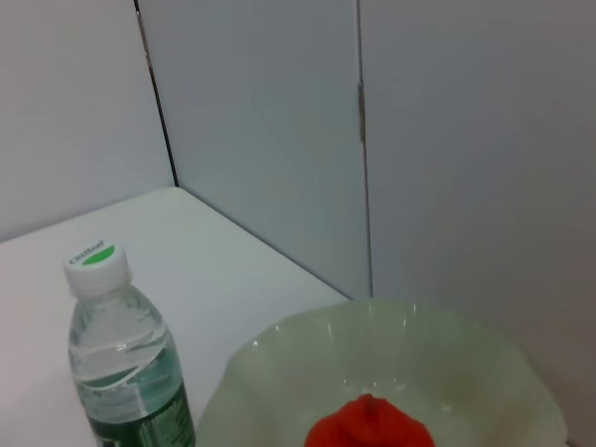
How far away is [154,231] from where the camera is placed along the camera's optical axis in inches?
28.47

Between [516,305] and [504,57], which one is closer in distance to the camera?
[504,57]

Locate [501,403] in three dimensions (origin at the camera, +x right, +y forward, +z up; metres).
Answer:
(0.131, 0.393, -0.116)

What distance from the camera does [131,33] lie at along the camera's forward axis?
73.0 cm

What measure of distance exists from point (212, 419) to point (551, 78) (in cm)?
28.0

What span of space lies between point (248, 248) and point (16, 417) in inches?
11.04

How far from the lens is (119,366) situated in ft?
1.11

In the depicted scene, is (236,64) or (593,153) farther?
(236,64)

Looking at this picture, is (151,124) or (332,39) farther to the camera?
(151,124)

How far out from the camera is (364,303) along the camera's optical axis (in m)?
0.46

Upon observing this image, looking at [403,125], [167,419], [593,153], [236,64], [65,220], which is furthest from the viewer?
[65,220]

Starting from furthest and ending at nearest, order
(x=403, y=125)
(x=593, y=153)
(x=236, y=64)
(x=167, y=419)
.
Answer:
(x=236, y=64), (x=403, y=125), (x=167, y=419), (x=593, y=153)

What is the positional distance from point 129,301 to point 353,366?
0.629ft

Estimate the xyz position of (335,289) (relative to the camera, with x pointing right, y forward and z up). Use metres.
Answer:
(0.037, 0.585, -0.064)

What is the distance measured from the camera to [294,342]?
0.45m

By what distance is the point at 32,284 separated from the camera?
64.5 centimetres

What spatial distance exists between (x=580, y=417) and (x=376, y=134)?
0.23m

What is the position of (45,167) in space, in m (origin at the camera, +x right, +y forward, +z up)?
(-0.304, 0.736, 0.068)

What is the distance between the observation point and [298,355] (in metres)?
0.45

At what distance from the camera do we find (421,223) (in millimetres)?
444

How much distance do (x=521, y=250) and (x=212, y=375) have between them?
0.26m

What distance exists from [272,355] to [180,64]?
38.8 centimetres

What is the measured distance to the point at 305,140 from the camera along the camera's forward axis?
52.8 cm
